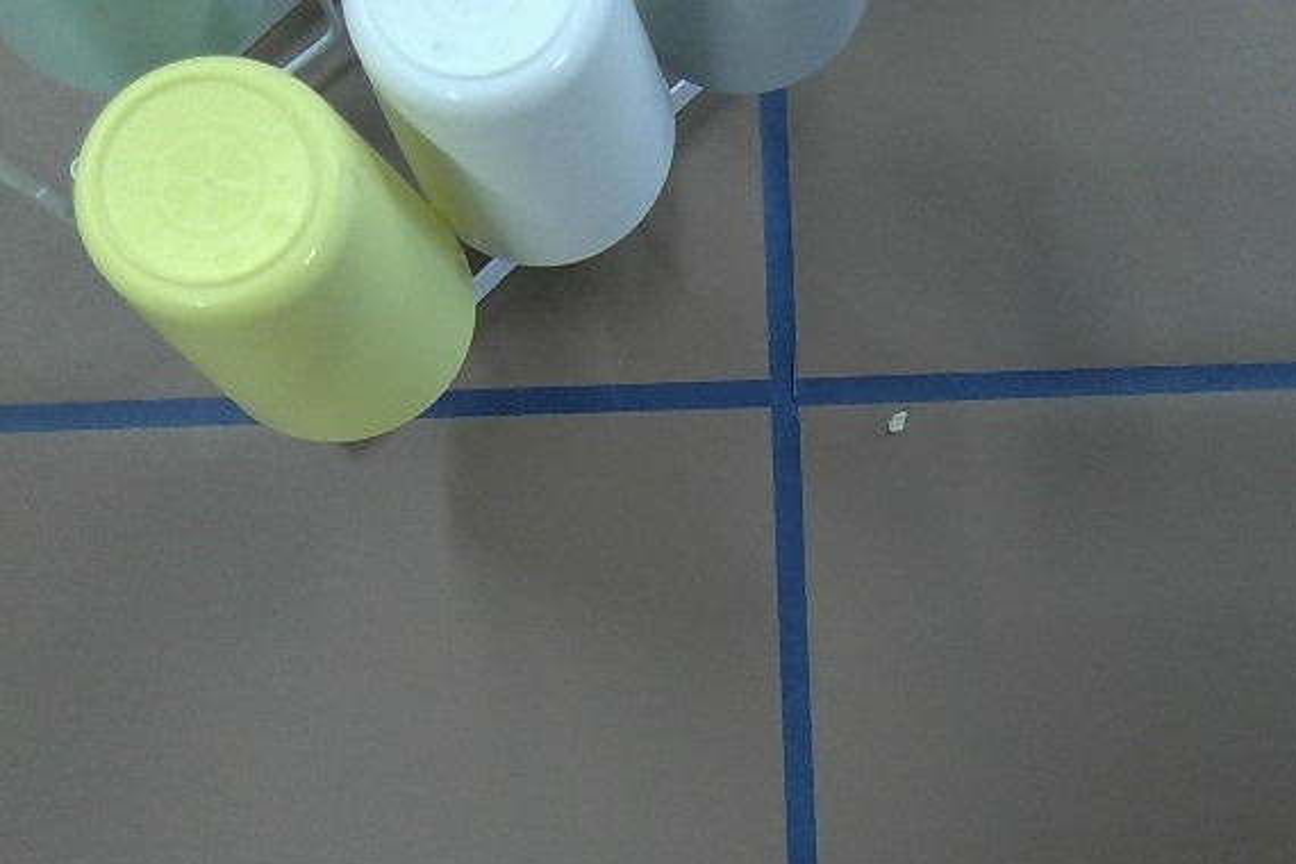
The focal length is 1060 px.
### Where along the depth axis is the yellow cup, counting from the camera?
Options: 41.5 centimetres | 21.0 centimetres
21.0 centimetres

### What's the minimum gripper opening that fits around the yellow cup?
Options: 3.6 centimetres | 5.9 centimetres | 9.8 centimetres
5.9 centimetres

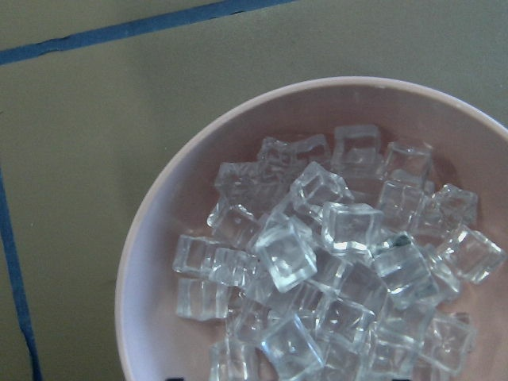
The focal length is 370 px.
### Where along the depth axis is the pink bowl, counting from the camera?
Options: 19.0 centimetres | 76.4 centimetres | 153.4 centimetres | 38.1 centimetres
19.0 centimetres

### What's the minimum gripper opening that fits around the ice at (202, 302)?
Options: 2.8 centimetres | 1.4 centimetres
2.8 centimetres

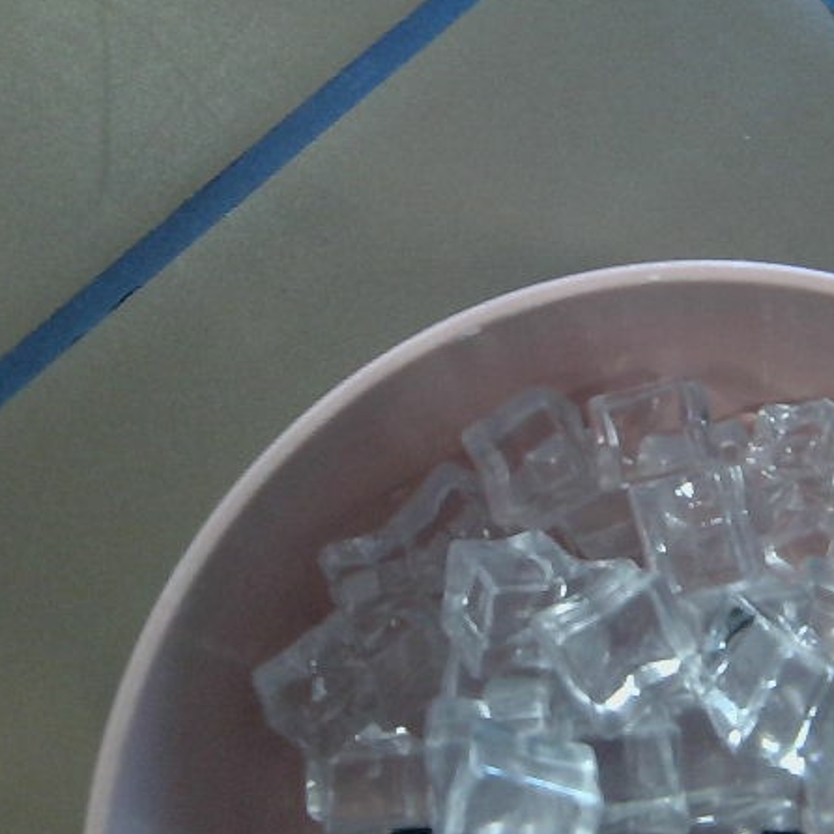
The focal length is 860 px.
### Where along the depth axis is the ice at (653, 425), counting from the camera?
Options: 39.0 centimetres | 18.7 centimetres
18.7 centimetres

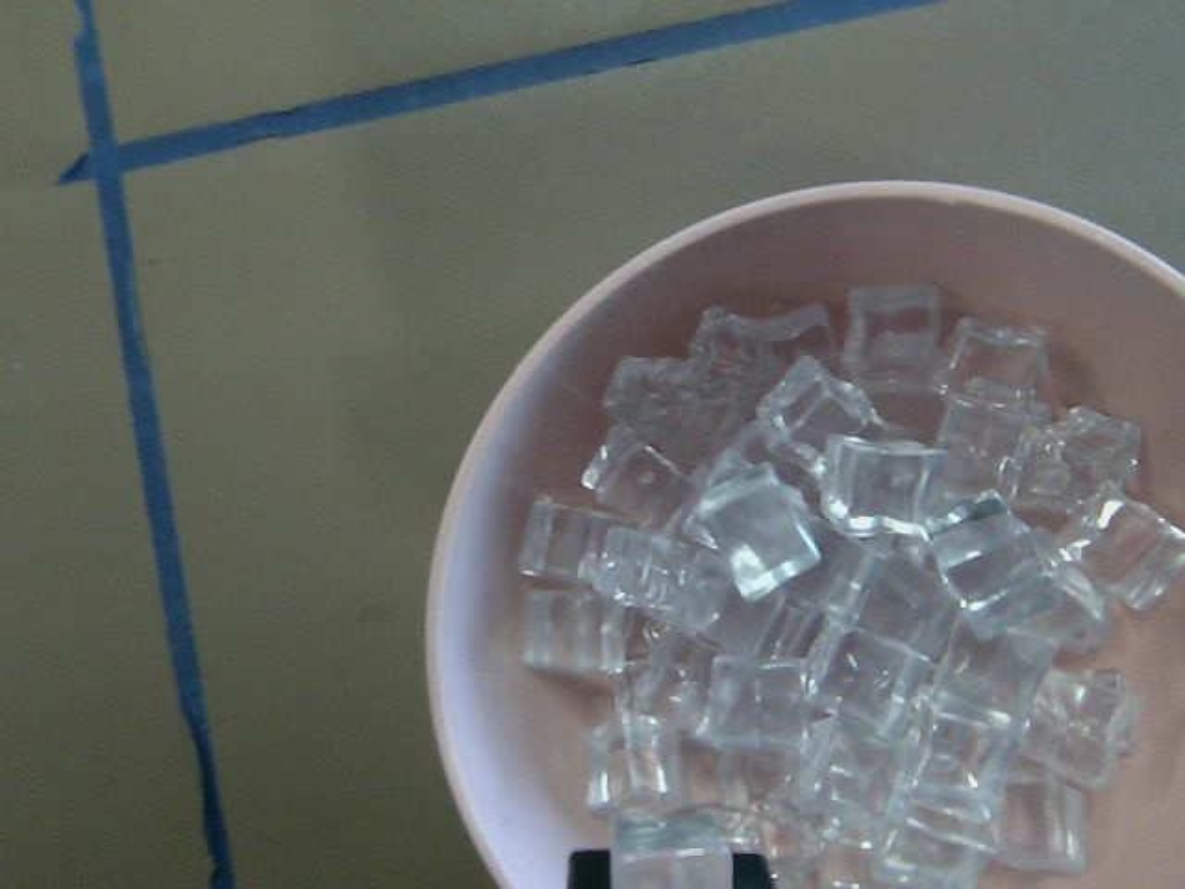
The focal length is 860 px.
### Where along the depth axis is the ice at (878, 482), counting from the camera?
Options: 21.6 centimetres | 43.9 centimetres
21.6 centimetres

